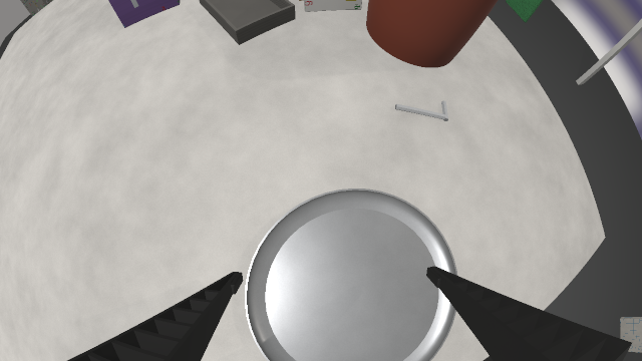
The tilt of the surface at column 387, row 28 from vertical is 5 degrees.
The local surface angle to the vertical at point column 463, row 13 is 2 degrees.
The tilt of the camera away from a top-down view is 18 degrees.
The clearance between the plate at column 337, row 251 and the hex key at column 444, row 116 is 7.6cm.
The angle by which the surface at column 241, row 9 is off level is 0 degrees.
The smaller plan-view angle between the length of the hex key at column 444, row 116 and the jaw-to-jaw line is 8 degrees.
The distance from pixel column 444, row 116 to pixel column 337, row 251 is 14.3cm.
